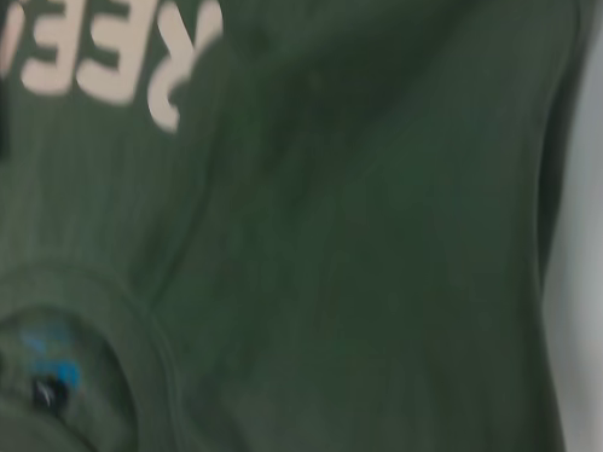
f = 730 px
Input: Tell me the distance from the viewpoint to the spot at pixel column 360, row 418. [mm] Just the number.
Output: 247
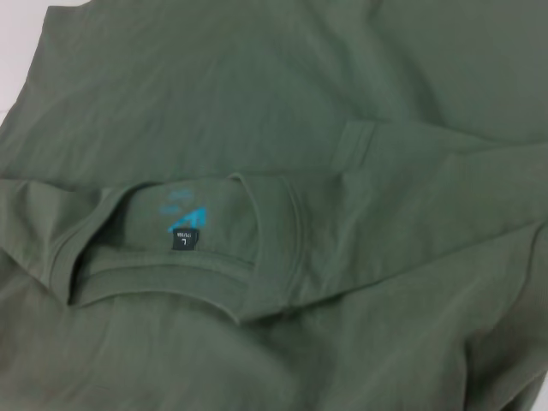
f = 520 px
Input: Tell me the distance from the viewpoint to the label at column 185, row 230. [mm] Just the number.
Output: 329
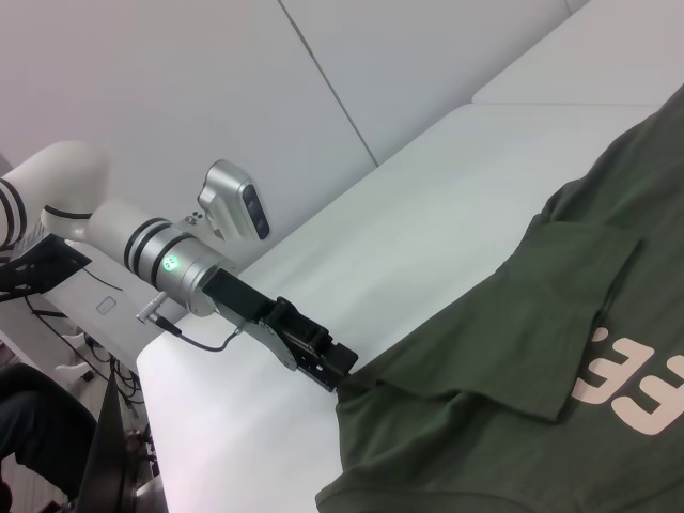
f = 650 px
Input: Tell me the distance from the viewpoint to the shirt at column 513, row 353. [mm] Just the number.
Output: 446
